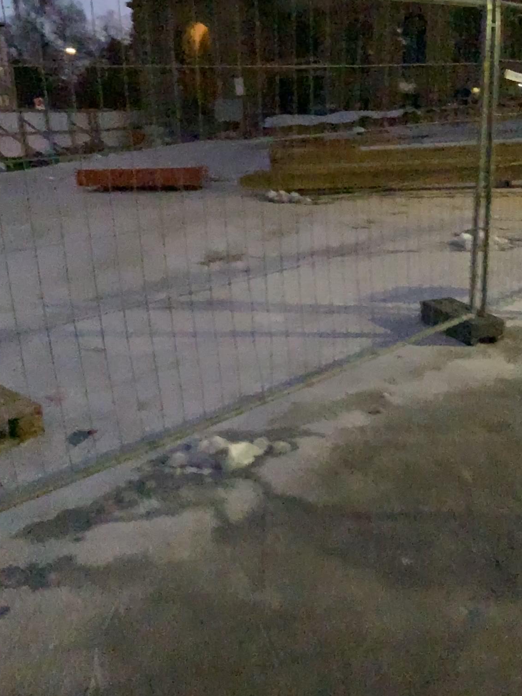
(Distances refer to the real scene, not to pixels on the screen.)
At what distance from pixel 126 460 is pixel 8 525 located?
57cm

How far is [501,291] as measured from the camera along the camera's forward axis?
4679 millimetres

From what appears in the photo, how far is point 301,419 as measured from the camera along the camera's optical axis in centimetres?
361

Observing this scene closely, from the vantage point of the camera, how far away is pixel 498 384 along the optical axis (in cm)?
386

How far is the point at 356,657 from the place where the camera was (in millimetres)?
2032

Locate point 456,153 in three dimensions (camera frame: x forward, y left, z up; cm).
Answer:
(404, -109, 108)

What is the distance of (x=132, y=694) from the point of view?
1.96m

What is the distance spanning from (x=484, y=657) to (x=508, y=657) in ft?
0.21

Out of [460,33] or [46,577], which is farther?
[460,33]

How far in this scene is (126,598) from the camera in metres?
2.35

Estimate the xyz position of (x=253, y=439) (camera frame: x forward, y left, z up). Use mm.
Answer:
(3406, 34, -426)

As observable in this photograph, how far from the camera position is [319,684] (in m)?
1.95

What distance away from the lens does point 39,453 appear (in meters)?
3.29

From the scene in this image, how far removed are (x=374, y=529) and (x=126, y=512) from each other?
961 millimetres

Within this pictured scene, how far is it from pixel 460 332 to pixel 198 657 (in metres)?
2.91

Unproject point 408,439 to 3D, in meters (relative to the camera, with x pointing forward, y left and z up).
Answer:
(3.31, -0.67, -0.42)

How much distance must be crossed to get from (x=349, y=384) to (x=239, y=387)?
600 millimetres

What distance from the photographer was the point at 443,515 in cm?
269

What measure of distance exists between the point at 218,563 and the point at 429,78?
267 cm
